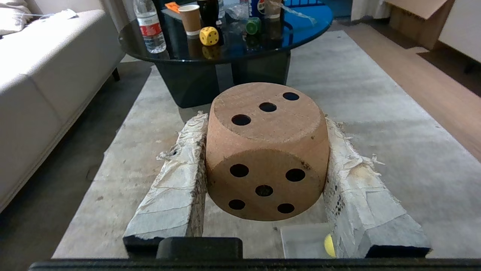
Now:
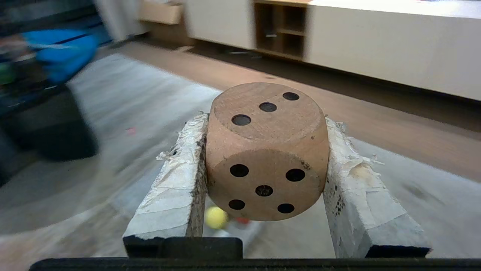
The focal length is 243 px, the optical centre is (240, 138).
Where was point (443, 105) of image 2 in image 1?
out of view
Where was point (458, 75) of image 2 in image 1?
out of view
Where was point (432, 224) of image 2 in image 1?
[452, 190]
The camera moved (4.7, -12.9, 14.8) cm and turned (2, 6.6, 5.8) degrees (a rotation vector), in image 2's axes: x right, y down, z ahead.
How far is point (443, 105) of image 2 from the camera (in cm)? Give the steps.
Match in image 1: out of view, so can't triangulate
Depth ≈ 116.2 cm
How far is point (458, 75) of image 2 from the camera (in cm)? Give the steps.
Match in image 1: out of view, so can't triangulate
Depth ≈ 99.3 cm
